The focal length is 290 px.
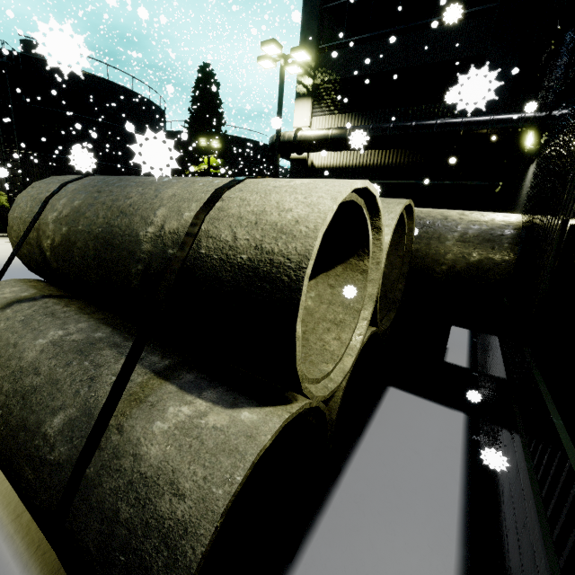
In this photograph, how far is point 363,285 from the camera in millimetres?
3602

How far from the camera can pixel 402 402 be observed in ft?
18.3

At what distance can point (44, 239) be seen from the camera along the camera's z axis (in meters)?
3.93

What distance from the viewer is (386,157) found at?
1285cm

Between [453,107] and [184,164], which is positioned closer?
[453,107]

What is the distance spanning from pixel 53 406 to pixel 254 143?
1619 inches

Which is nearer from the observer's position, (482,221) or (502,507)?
(502,507)

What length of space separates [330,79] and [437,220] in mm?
11792

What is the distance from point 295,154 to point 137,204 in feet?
44.3

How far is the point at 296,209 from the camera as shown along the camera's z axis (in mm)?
2135

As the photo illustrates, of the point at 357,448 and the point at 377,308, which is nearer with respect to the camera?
the point at 377,308

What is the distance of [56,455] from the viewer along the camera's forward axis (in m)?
2.22

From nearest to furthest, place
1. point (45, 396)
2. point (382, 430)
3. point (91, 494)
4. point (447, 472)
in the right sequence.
point (91, 494) → point (45, 396) → point (447, 472) → point (382, 430)

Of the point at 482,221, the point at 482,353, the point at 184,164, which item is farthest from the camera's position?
the point at 184,164

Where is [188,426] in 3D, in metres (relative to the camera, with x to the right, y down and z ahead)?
(-0.71, 0.99, 2.05)

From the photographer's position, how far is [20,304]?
388cm

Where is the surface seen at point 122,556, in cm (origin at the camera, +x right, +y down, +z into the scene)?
(-98, 159, 170)

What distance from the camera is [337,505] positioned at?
3.50 metres

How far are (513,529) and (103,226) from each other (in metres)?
4.83

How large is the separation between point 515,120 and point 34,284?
1346 centimetres

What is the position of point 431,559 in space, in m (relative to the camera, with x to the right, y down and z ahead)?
(1.51, 2.85, 3.01)

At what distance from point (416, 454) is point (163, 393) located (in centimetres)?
398

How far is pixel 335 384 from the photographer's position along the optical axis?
9.81ft
